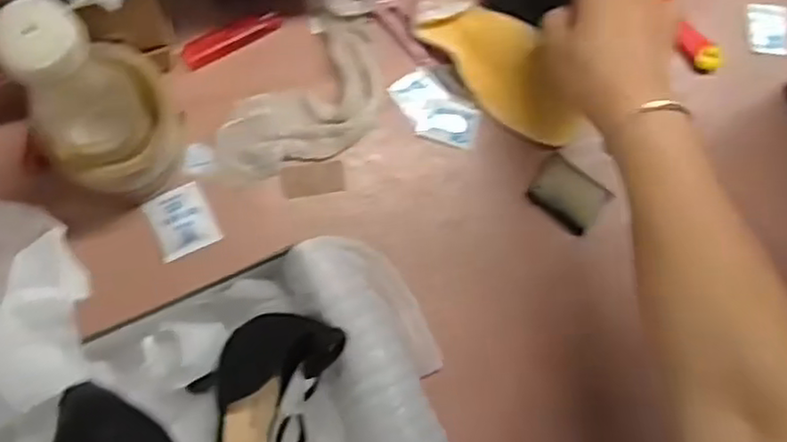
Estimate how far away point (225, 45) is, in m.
0.530
